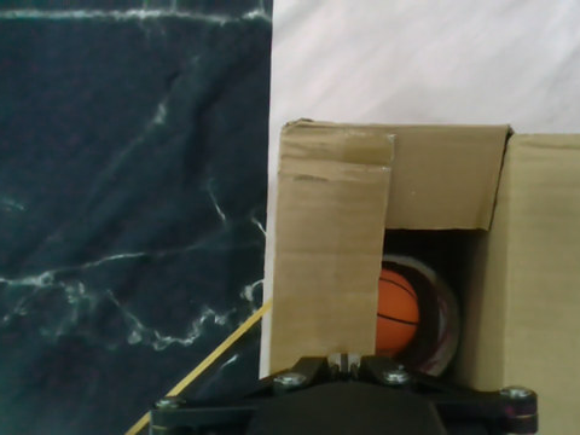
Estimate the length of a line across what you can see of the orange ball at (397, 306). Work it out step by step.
True size ~ 4.8 cm
Edges: (396, 352), (399, 275)
Apparent size = sqrt((399 - 396)**2 + (352 - 275)**2) = 77 px
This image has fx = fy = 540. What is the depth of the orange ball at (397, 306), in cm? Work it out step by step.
Distance = focal length * true size / apparent size = 540 * 4.8 / 77 = 33.7 cm
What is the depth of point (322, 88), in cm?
39.6
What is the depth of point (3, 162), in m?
0.379
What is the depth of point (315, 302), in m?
0.243
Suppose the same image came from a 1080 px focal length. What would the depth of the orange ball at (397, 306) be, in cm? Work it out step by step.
Distance = focal length * true size / apparent size = 1080 * 4.8 / 77 = 67.3 cm
